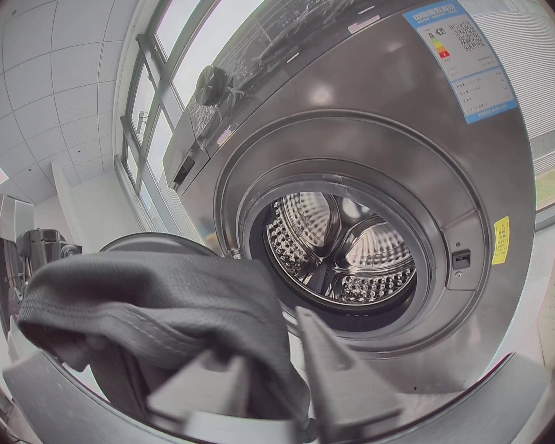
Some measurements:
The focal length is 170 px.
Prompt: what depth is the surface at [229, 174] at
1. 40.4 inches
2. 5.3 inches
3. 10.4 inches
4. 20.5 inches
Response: 3

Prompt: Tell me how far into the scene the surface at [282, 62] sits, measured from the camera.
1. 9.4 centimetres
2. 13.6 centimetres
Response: 2

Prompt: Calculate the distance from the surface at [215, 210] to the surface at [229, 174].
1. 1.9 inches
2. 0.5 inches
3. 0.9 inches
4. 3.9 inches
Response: 4

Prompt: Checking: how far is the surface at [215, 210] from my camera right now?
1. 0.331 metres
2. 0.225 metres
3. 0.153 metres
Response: 1

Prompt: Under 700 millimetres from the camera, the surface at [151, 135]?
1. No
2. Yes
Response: 1

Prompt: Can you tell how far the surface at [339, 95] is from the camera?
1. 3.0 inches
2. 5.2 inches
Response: 2

